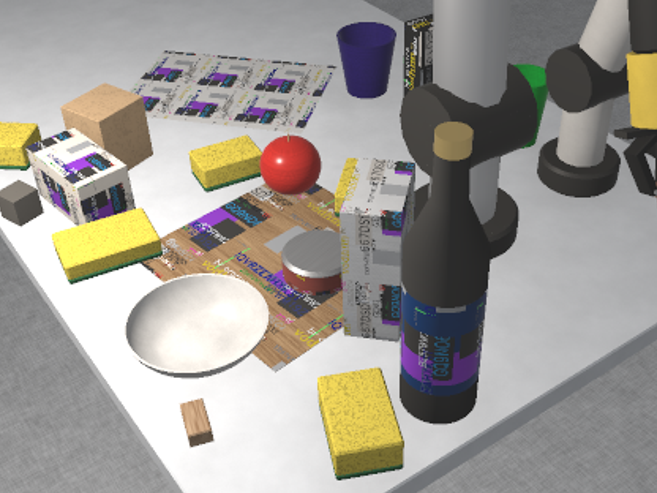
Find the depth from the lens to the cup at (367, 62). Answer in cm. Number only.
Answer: 130.4
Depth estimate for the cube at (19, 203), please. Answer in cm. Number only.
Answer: 111.2
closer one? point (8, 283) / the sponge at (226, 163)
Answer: sponge at (226, 163)
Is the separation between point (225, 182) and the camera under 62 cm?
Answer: No
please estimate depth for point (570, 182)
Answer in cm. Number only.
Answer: 112.0
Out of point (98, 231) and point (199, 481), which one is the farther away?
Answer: point (98, 231)
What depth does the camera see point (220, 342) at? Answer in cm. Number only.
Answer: 94.5
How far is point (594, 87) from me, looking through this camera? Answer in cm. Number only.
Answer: 103.2
